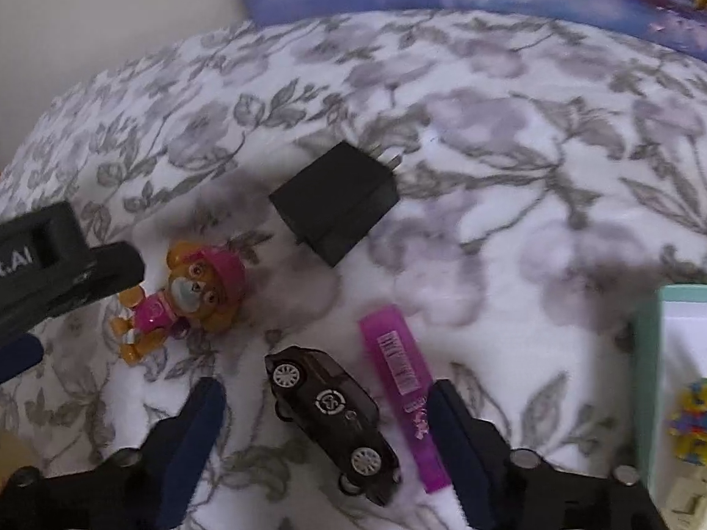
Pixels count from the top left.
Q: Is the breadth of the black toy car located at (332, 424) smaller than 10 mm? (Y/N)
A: N.
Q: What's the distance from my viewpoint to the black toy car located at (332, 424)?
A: 12.6 cm.
